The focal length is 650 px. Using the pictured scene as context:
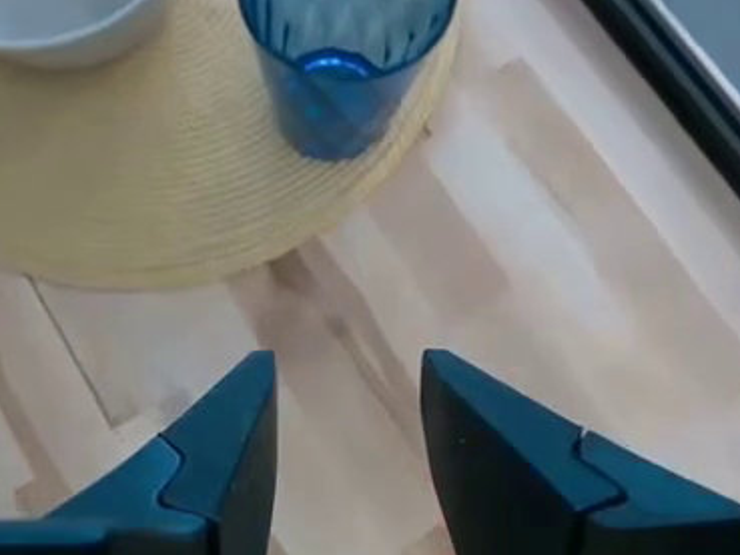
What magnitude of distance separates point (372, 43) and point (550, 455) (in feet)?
1.030

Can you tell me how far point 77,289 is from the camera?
336 millimetres

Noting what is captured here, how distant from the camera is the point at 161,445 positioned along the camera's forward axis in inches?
2.73

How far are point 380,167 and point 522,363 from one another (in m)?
0.132

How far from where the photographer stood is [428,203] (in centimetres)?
36.9

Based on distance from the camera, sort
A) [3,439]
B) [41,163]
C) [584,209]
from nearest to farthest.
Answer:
[3,439] < [41,163] < [584,209]

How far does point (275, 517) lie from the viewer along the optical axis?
1.061ft

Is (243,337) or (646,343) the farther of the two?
(646,343)

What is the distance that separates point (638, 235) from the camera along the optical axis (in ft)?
1.242

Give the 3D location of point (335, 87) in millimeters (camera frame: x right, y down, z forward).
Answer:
(-14, -76, 260)

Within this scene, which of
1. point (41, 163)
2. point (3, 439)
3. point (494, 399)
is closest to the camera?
point (494, 399)

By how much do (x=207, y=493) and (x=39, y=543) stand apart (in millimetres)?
29

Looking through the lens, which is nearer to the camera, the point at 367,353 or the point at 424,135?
the point at 367,353

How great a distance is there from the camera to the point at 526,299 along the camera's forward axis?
36.4 centimetres

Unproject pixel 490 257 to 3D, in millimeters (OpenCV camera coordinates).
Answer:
(65, -11, 366)

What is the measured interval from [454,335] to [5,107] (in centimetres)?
28.2

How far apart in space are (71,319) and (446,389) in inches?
11.51

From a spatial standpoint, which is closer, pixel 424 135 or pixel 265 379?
pixel 265 379

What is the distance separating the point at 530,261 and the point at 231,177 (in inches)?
6.74

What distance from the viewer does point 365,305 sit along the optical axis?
35.2cm

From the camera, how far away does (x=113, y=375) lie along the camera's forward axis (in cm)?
32.8

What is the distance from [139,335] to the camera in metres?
0.334

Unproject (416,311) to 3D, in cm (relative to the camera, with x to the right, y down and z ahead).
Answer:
(2.4, 1.8, 35.5)
